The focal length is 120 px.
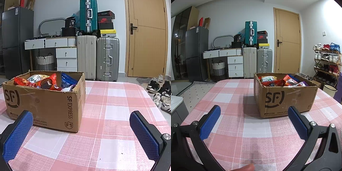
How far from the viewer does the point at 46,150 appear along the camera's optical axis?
22.4 cm

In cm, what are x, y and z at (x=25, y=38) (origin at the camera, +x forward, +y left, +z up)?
(235.1, 141.5, 108.6)

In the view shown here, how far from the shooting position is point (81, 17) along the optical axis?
195.4 centimetres

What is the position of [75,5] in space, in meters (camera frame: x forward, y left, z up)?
(2.344, 0.234, 1.911)

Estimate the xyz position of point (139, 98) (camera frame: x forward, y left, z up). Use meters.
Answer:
(0.471, -0.235, -0.058)

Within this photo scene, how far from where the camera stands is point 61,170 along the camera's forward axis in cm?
17.8

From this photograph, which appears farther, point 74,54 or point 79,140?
point 74,54

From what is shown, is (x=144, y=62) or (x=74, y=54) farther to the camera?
(x=144, y=62)

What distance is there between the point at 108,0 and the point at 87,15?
95.6cm

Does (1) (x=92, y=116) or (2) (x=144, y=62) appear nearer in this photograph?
(1) (x=92, y=116)

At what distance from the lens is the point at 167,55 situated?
2552 millimetres

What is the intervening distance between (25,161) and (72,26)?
2.35 metres

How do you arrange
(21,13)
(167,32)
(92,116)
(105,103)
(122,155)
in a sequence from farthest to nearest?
(167,32) → (21,13) → (105,103) → (92,116) → (122,155)

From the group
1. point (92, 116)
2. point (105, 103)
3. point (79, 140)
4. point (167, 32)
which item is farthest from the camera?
point (167, 32)

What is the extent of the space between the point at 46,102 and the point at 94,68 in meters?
2.04

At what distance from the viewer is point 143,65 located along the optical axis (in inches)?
106.57

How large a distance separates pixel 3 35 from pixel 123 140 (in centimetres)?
314.3

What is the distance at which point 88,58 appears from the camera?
2201 mm

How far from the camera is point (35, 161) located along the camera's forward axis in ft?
0.62

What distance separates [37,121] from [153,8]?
11.142ft

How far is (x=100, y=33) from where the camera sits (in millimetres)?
2046

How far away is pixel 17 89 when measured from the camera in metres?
0.26

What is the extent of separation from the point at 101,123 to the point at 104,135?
0.160ft
